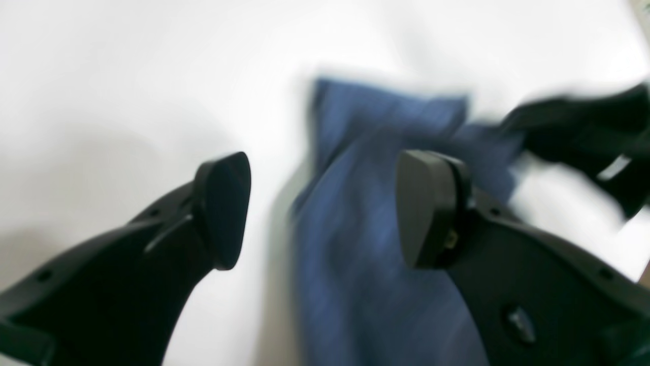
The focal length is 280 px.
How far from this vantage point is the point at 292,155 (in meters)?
0.219

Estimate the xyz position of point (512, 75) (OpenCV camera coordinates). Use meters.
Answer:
(0.215, -0.130, 0.323)

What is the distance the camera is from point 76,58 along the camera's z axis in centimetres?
18.3

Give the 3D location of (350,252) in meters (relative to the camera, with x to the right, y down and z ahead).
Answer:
(0.016, 0.053, 0.219)

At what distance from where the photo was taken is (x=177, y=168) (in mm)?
190

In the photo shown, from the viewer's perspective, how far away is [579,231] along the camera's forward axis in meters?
0.302

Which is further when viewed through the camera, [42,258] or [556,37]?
[556,37]

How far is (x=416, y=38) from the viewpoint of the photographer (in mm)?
286

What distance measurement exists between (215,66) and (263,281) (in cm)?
16.5

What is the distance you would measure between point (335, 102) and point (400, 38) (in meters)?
0.109

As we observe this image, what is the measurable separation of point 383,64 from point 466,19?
13.9 centimetres

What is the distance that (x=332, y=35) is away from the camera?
25.3 centimetres

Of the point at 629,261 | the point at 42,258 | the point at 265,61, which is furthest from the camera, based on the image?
the point at 629,261

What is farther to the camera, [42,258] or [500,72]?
[500,72]

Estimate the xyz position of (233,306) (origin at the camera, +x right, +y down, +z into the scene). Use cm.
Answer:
(-6.4, 8.0, 18.3)

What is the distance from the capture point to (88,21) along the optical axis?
18.9cm

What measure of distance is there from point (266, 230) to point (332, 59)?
16.1cm

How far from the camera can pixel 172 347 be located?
16.7 centimetres

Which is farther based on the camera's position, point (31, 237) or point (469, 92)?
point (469, 92)

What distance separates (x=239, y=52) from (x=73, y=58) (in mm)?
109

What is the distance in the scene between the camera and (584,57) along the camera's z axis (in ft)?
1.249

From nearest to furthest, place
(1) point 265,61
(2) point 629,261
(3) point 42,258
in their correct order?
1. (3) point 42,258
2. (1) point 265,61
3. (2) point 629,261

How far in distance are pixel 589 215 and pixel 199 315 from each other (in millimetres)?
408
